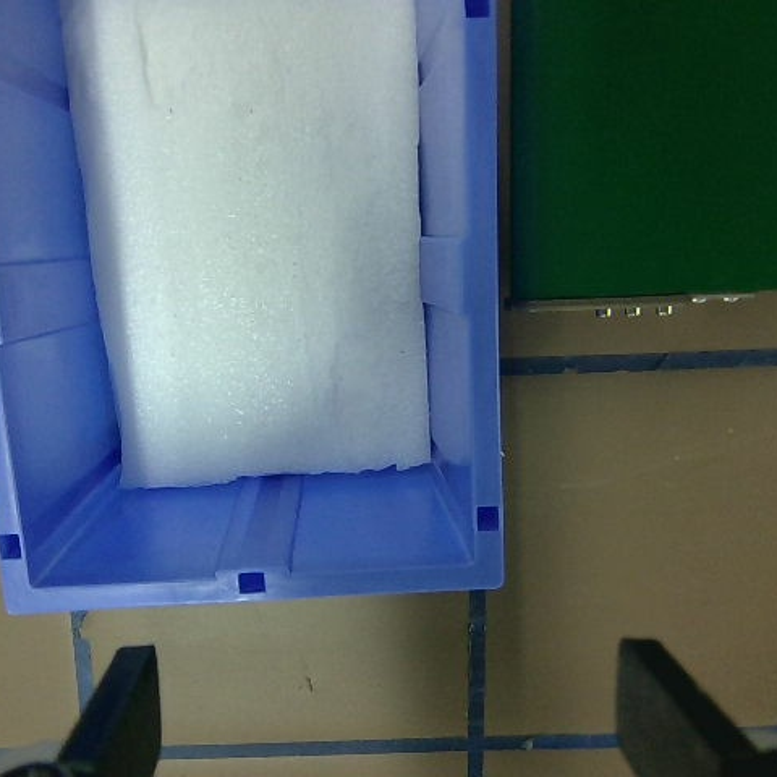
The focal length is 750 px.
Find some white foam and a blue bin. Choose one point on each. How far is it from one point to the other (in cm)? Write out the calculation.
White foam: pixel (248, 128), depth ≈ 37.4 cm
Blue bin: pixel (83, 543), depth ≈ 35.1 cm
Gap across the image ≈ 21.4 cm
Depth gap = 37.4 - 35.1 = 2.3 cm
Total distance = sqrt(gap across the image^2 + depth gap^2) = sqrt(21.4^2 + 2.3^2) = 21.5 cm
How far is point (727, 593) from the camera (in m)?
0.459
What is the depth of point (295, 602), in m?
0.460
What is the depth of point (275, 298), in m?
0.392
